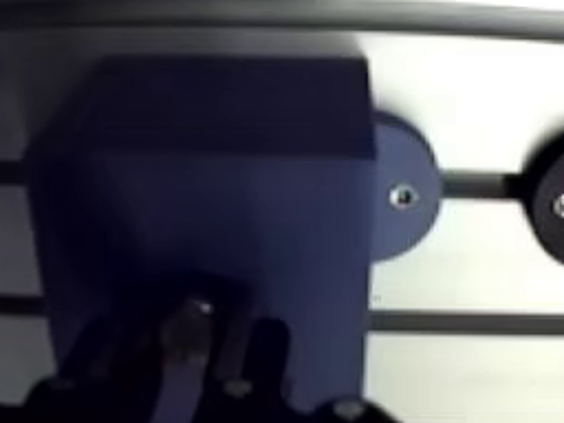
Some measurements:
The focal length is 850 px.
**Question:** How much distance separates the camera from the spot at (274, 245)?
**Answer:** 17.8 cm.

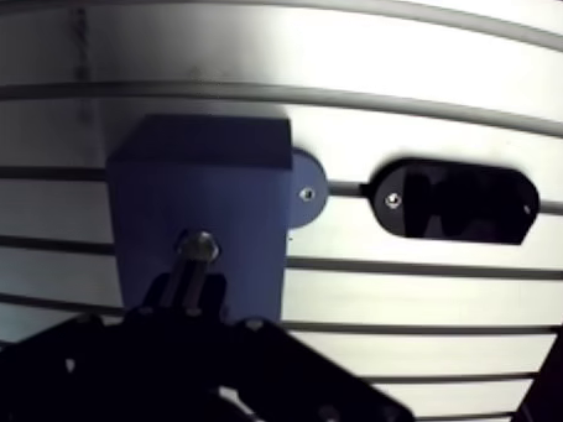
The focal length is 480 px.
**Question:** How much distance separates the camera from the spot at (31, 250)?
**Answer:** 28.0 cm.

